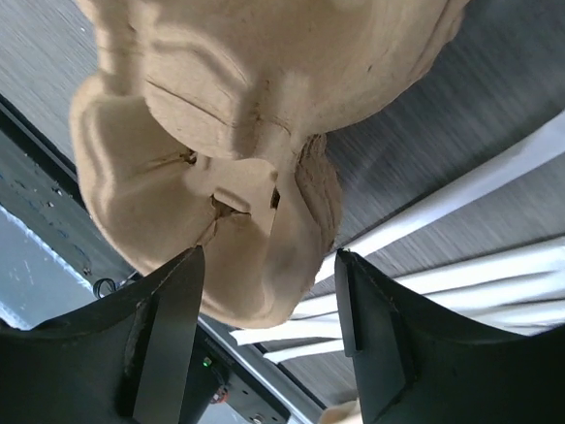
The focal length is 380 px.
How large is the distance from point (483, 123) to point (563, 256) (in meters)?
0.062

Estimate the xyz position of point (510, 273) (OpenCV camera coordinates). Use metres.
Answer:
(0.095, 0.026, 0.158)

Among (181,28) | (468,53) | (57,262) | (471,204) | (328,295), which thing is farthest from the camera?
(57,262)

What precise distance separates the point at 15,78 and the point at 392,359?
27.5cm

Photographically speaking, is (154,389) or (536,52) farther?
(536,52)

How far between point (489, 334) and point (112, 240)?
0.154 meters

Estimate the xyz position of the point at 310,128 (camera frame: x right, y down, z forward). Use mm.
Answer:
(7, -21, 95)

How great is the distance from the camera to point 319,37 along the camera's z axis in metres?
0.096

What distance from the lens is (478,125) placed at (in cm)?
13.4

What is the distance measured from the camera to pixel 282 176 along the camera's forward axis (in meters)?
0.110

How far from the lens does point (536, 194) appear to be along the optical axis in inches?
5.45

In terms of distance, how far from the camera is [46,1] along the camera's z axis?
7.41 inches

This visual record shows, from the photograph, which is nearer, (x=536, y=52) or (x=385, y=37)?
(x=385, y=37)

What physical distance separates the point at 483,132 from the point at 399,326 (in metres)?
0.089

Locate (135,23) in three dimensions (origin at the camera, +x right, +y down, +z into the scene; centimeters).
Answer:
(-4.0, -5.2, 10.3)

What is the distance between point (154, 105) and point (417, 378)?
0.320 ft

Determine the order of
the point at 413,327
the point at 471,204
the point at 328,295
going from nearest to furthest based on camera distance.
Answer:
the point at 413,327 → the point at 471,204 → the point at 328,295

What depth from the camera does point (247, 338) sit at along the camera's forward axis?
291 millimetres

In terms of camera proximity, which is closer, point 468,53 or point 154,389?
point 154,389

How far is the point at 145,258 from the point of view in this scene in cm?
17.2

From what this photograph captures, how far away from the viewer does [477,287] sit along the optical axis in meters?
0.171

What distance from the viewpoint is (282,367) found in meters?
0.318

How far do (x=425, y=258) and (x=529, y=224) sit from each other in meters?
0.045
